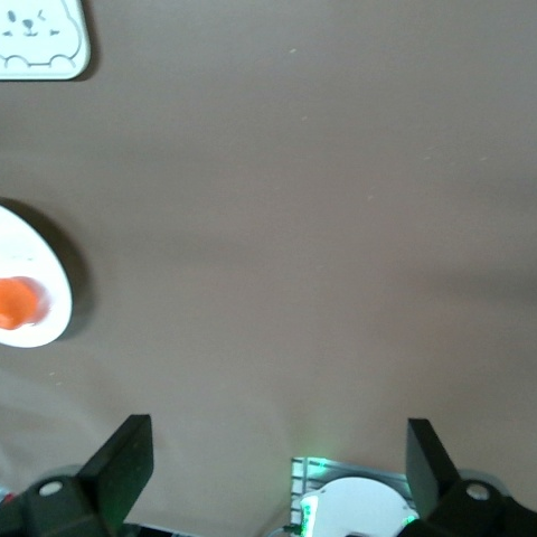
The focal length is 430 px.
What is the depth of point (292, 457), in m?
0.66
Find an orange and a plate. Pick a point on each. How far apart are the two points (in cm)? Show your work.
Orange: at (5, 302), depth ≈ 56.3 cm
Plate: at (46, 324), depth ≈ 60.7 cm
Difference across the image ≈ 4.4 cm
Depth difference = 60.7 - 56.3 = 4.4 cm
Distance = √(difference across the image² + depth difference²) = √(4.4² + 4.4²) = 6.2 cm
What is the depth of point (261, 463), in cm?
68.2
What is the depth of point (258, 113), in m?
0.45
